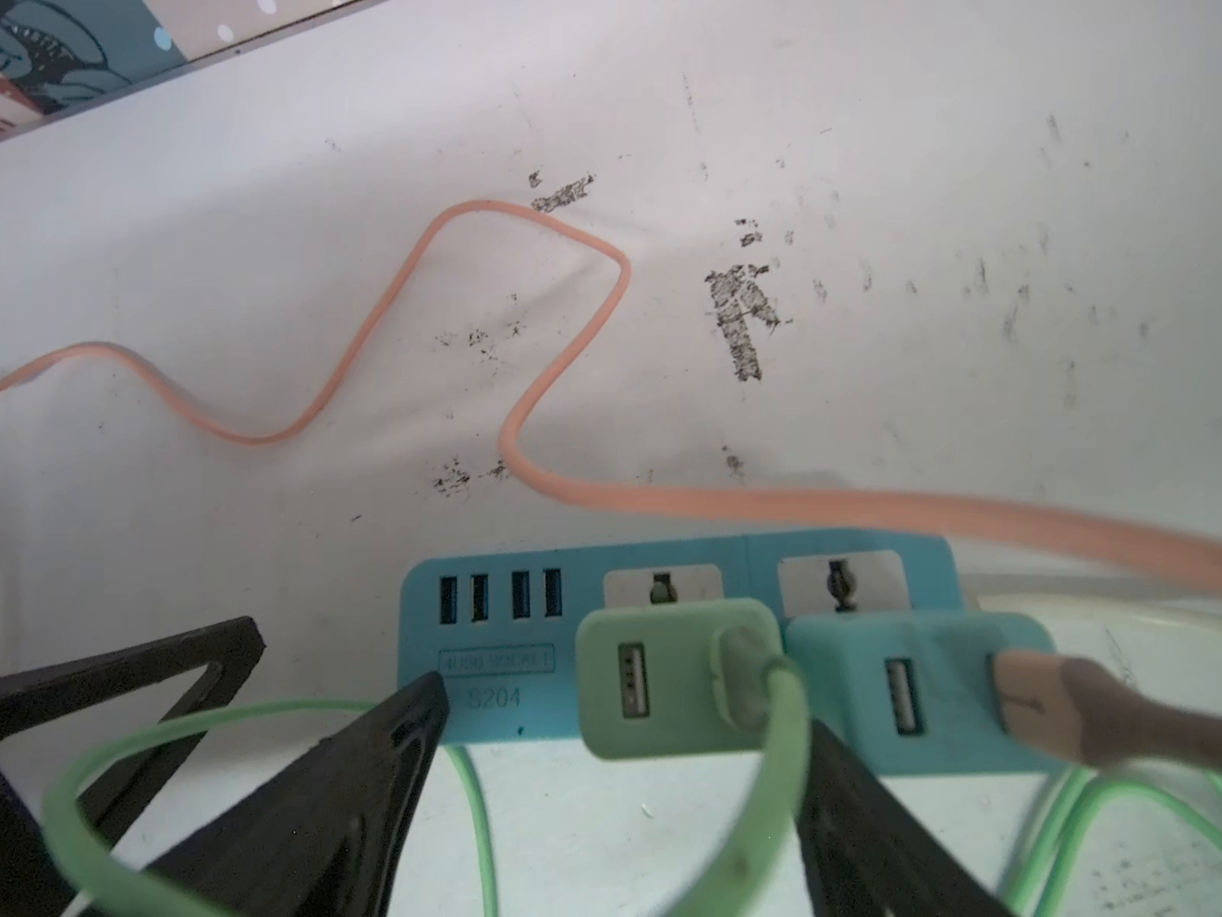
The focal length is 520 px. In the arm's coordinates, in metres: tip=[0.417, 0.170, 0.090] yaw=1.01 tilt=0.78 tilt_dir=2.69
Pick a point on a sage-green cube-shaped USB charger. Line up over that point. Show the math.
Sage-green cube-shaped USB charger: at (646, 670)
Going straight down, the gripper lands at: (592, 744)
Offset right in the picture ~ 0.011 m
Offset up in the picture ~ 0.011 m
Picture right, in the arm's axes = (cos(yaw), sin(yaw)) = (cos(1.01), sin(1.01)) = (0.532, 0.847)
Picture up, in the arm's axes = (-sin(yaw), cos(yaw)) = (-0.847, 0.532)
Move = offset right * picture right + offset up * picture up = 0.011 * (0.532, 0.847) + 0.011 * (-0.847, 0.532) = (-0.003, 0.015) m
Target = tip + move = (0.417, 0.170) + (-0.003, 0.015) = (0.414, 0.185) m
Length of the move = sqrt((-0.003)**2 + 0.015**2) = 0.015 m
Lined up before the move (within 0.02 m)? 0.015 < 0.02, so yes
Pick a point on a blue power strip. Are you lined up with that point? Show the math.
Blue power strip: at (493, 613)
Going straight down, the gripper lands at: (592, 744)
Offset right in the picture ~ -0.034 m
Offset up in the picture ~ 0.022 m
Picture right, in the arm's axes = (cos(yaw), sin(yaw)) = (cos(1.01), sin(1.01)) = (0.532, 0.847)
Picture up, in the arm's axes = (-sin(yaw), cos(yaw)) = (-0.847, 0.532)
Move = offset right * picture right + offset up * picture up = -0.034 * (0.532, 0.847) + 0.022 * (-0.847, 0.532) = (-0.037, -0.017) m
Target = tip + move = (0.417, 0.170) + (-0.037, -0.017) = (0.380, 0.153) m
Length of the move = sqrt((-0.037)**2 + (-0.017)**2) = 0.041 m
Lined up (within 0.02 m)? 0.041 >= 0.02, so no
